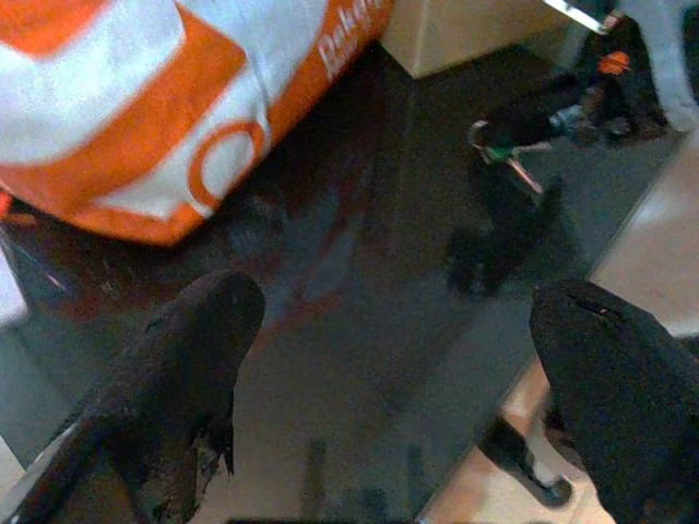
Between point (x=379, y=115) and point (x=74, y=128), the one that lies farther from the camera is point (x=379, y=115).
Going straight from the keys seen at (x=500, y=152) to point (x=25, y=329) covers 29.5 cm.
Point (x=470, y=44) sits 34.1 cm from the camera.
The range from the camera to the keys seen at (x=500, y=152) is 28.2 cm.
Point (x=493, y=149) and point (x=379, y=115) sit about 8.4 cm from each other.
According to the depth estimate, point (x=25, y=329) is 24.0 cm from the camera.
